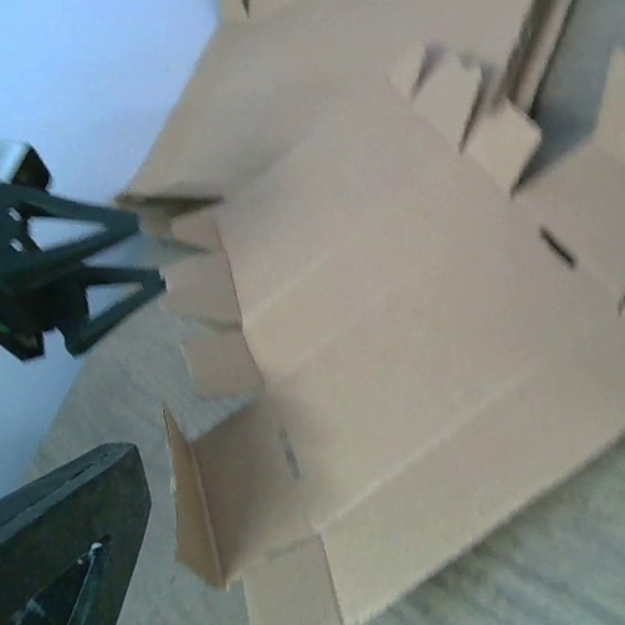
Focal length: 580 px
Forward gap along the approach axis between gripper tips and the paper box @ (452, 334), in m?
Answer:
0.180
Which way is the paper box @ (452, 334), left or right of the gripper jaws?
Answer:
right
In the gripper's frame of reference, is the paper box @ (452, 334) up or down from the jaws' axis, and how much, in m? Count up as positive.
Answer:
-0.081
